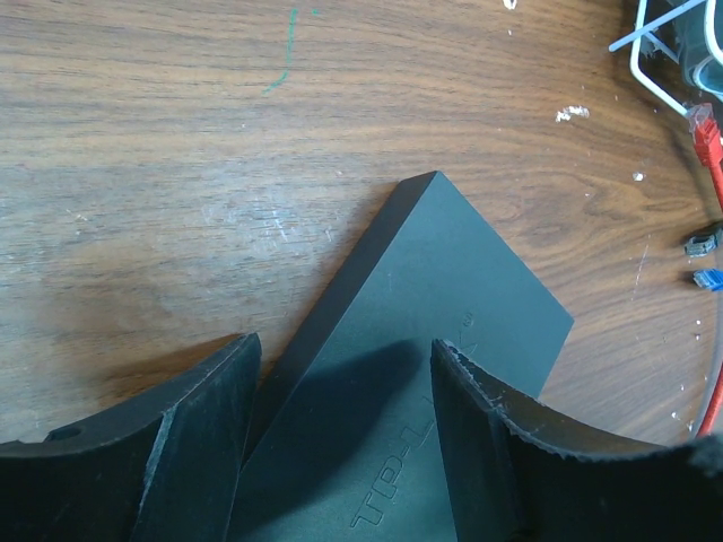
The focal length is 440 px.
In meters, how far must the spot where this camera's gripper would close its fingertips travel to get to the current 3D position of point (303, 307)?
0.024

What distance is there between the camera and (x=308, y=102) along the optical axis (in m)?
0.161

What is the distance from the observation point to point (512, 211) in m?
0.213

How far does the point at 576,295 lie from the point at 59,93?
24.0 cm

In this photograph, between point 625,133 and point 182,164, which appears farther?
point 625,133

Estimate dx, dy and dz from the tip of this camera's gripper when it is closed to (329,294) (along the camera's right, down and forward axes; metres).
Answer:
(-0.006, -0.017, 0.012)

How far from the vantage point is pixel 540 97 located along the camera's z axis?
0.222 m

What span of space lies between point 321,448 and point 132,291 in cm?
7.6

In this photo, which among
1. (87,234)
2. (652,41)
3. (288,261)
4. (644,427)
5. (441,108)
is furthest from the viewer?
(644,427)

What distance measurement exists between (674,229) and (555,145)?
0.127 meters

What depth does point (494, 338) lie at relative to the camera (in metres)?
0.174

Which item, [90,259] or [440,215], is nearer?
[90,259]

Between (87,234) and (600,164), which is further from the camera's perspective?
(600,164)

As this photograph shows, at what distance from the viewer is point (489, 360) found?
0.568ft

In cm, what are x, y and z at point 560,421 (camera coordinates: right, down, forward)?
(3.5, 2.7, 8.0)

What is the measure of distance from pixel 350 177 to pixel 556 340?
0.370 ft

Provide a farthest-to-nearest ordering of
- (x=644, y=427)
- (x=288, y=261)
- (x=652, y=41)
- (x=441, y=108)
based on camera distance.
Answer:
(x=644, y=427) > (x=652, y=41) > (x=441, y=108) > (x=288, y=261)

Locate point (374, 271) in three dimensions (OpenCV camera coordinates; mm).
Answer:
(2, -1, 148)

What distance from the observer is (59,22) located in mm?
124

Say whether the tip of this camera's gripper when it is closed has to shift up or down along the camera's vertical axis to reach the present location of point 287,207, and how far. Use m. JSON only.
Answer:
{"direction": "up", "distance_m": 0.049}

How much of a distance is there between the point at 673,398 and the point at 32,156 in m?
0.361

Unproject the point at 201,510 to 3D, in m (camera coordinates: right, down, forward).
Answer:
(-0.037, 0.052, 0.096)

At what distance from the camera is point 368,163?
0.571ft

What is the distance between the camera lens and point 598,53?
9.64 inches

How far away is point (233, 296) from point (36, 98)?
7.9 centimetres

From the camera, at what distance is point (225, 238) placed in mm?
148

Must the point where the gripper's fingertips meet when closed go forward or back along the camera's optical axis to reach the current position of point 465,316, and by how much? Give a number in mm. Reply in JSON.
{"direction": "forward", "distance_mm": 19}
